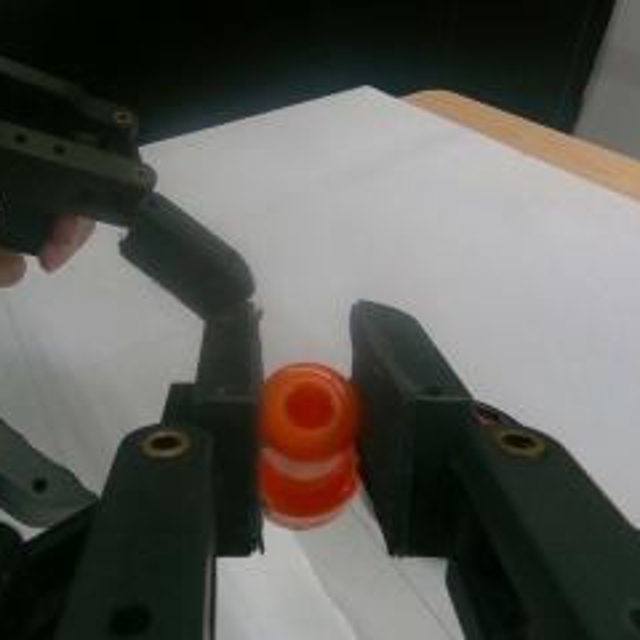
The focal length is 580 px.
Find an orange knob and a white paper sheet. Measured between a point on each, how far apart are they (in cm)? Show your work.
Orange knob: pixel (313, 406), depth ≈ 9.7 cm
White paper sheet: pixel (614, 324), depth ≈ 29.5 cm
Gap across the image ≈ 17.5 cm
Depth gap = 29.5 − 9.7 = 19.8 cm
Total distance = √(gap across the image² + depth gap²) = √(17.5² + 19.8²) = 26.4 cm
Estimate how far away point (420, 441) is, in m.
0.075
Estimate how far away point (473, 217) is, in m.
0.382
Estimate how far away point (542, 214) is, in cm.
37.9
